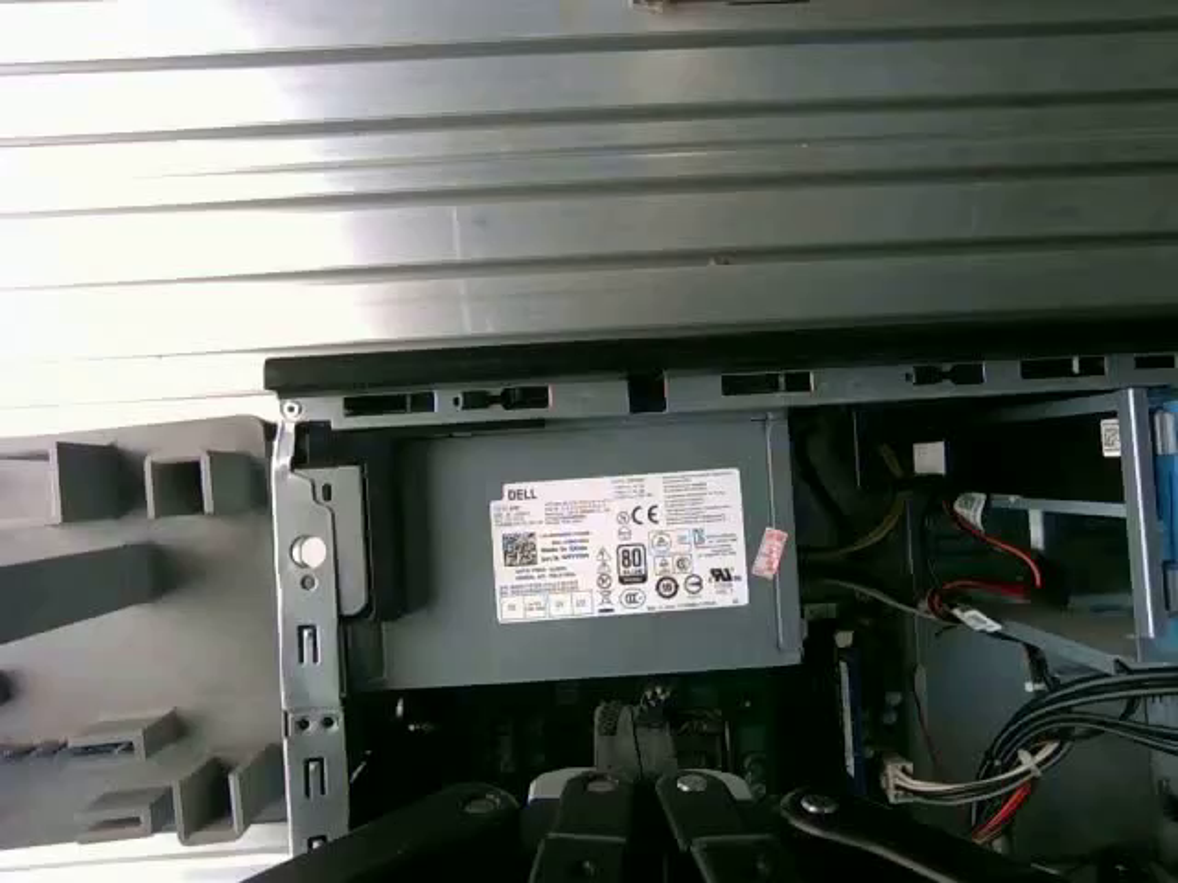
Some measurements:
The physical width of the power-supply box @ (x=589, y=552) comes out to 7.8 cm.
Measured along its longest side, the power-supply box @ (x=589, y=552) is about 12.4 cm.
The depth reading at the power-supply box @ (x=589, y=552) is 22.4 cm.
